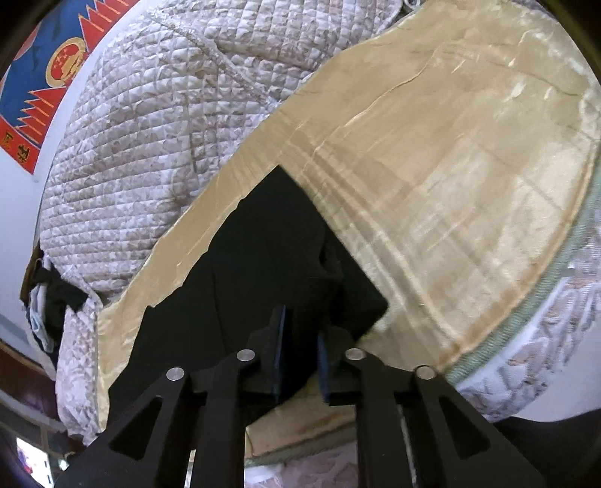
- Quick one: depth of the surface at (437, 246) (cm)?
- About 10.8 centimetres
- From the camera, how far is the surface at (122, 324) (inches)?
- About 16.9 inches
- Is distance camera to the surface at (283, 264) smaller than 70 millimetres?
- No
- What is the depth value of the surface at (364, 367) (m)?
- About 0.068 metres
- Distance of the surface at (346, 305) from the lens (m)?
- About 0.124 metres
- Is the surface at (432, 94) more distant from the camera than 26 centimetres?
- No
